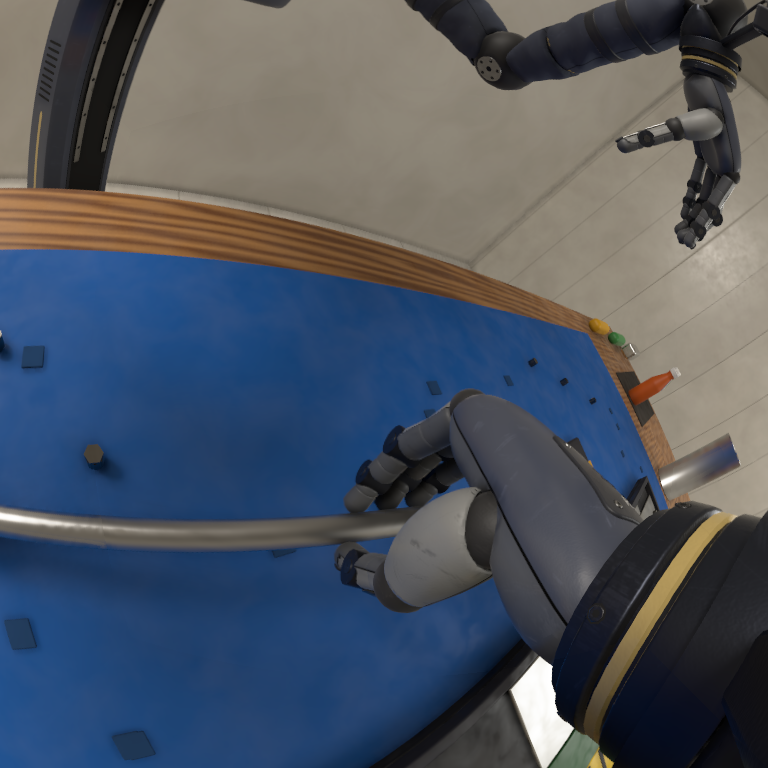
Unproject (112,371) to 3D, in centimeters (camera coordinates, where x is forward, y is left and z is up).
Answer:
(19.6, 17.4, 0.8)

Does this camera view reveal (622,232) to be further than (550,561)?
Yes

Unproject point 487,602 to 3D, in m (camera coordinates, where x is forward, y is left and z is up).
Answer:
(0.285, -0.092, -0.194)

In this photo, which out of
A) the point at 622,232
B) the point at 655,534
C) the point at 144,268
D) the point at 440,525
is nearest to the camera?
the point at 655,534

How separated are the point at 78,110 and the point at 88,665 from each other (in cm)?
64.6

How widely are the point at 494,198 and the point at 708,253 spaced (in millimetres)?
1377

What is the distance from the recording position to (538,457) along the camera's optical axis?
0.093 metres

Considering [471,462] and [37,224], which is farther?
[37,224]

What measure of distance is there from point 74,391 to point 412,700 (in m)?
0.304

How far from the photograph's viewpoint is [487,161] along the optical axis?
1.786 meters

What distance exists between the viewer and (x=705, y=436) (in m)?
1.550

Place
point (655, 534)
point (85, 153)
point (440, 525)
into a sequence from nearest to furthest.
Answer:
point (655, 534), point (440, 525), point (85, 153)

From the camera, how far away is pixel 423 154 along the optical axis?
5.346 feet

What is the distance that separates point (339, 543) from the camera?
171 millimetres

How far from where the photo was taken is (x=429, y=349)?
41.8cm

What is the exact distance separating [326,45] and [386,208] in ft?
3.339

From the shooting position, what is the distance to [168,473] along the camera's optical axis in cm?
19.2

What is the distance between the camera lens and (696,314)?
1567 millimetres

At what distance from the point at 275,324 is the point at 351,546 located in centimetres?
19.9

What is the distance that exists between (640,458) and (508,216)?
6.733 ft

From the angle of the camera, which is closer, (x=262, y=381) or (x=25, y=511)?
(x=25, y=511)

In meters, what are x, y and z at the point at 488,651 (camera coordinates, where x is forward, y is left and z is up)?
(0.257, -0.090, -0.231)

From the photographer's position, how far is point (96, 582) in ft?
0.443
